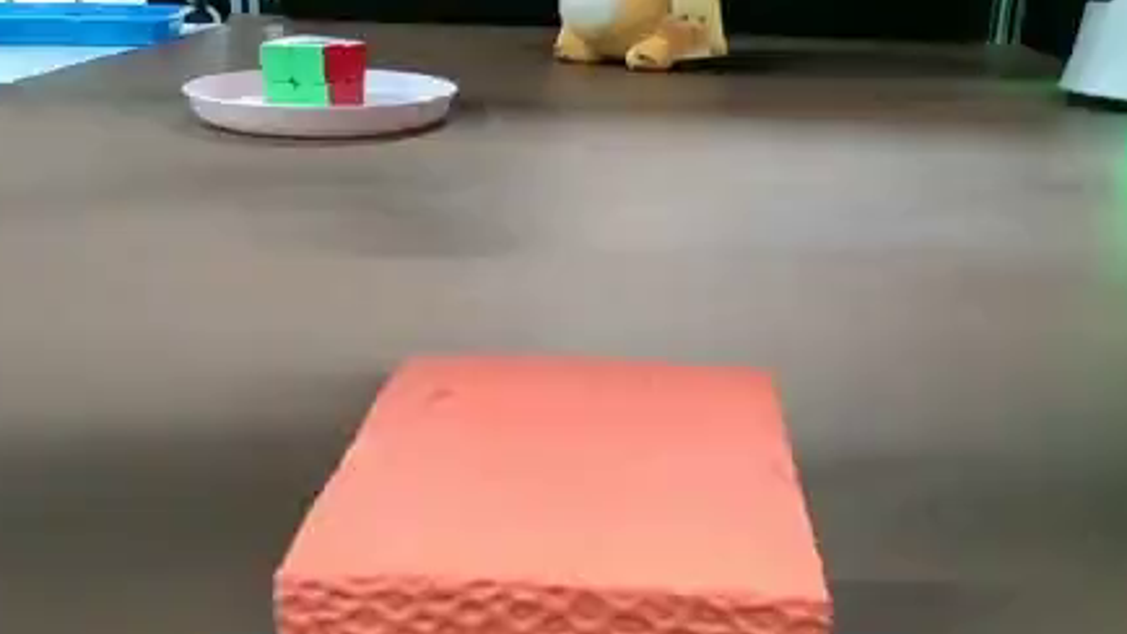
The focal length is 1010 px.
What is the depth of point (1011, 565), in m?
0.220
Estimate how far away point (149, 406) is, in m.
0.277
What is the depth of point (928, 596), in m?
0.208
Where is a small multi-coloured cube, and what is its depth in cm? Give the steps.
Pixel: (305, 71)
Edges: (263, 71), (364, 71)
Apparent size = 364 - 263 = 101 px
Real size ≈ 6.6 cm
Distance = focal length · real size / apparent size = 1010 · 6.6 / 101 = 66.0 cm
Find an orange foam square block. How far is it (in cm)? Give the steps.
Pixel: (554, 593)
Edges: (276, 611), (829, 611)
Apparent size = 829 - 276 = 553 px
Real size ≈ 5.8 cm
Distance = focal length · real size / apparent size = 1010 · 5.8 / 553 = 10.6 cm
